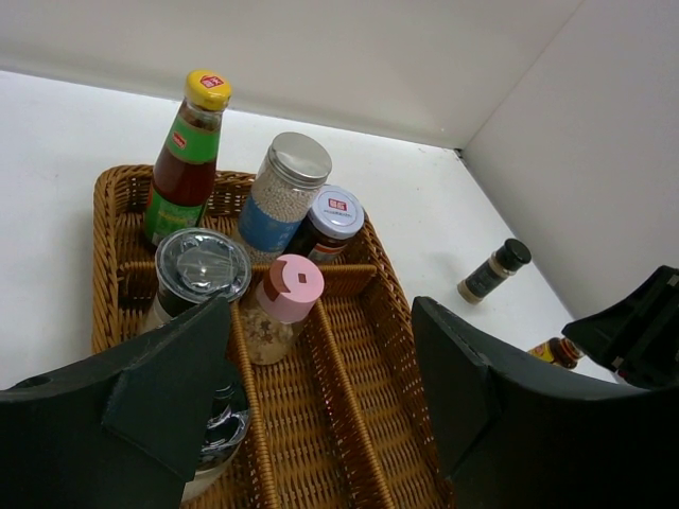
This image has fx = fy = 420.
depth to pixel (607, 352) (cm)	35.5
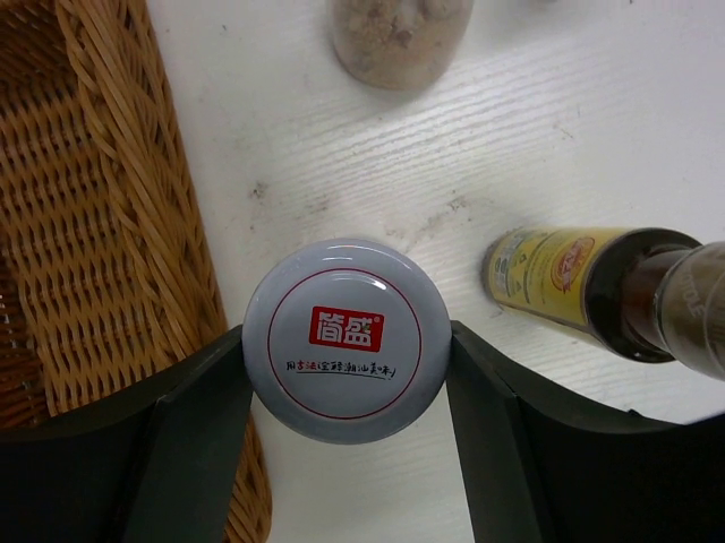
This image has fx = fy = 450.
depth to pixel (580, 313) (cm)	12.3
